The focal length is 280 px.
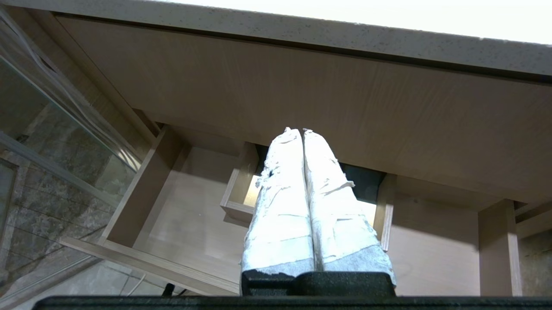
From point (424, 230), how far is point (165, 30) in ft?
2.412

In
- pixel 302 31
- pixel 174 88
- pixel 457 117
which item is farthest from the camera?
pixel 174 88

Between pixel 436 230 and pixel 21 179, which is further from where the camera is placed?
pixel 21 179

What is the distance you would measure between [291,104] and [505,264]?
0.569m

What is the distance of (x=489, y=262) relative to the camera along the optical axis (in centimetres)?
64.3

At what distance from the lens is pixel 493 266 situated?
0.630 m

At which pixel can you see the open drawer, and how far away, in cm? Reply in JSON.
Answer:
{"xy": [189, 215], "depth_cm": 78.9}

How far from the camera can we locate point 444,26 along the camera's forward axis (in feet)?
0.985

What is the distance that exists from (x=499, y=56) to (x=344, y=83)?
184mm

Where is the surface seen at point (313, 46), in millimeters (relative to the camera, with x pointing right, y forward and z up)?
(49, 386, 152)

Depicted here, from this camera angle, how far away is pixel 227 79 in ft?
1.614

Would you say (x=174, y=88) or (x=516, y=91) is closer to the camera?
(x=516, y=91)

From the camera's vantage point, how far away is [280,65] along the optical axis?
1.399 feet

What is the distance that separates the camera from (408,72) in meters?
0.372

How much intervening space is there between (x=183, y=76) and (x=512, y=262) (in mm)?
762

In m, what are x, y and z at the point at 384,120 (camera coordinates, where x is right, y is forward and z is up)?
(0.178, 0.468, 0.061)

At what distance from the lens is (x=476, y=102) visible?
0.382 m

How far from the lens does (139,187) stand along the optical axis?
0.738 metres
